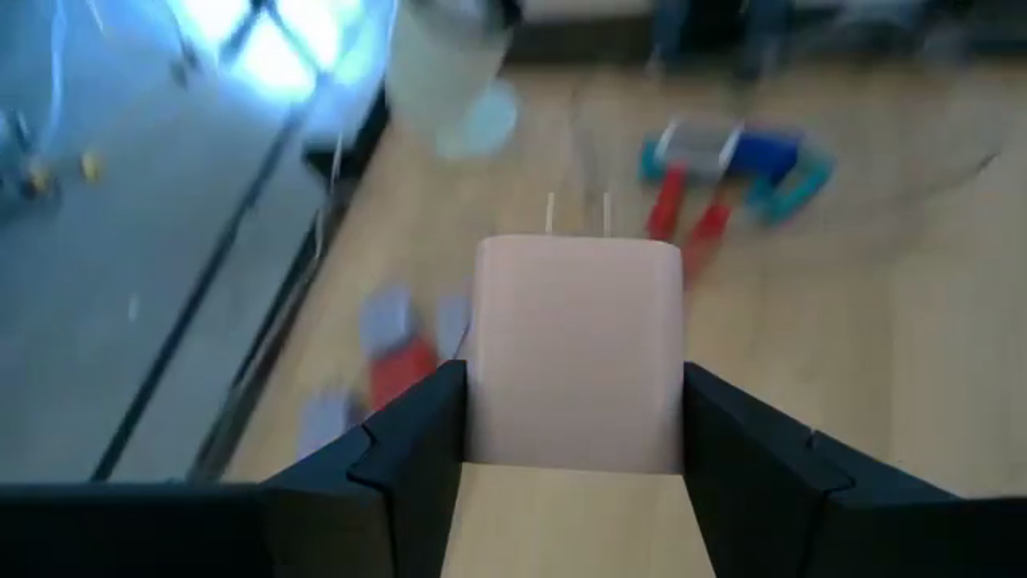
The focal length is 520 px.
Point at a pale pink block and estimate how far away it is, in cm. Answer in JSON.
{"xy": [572, 347], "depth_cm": 9.9}
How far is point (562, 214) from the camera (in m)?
0.506
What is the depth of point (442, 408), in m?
0.084
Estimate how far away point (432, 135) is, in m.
0.539
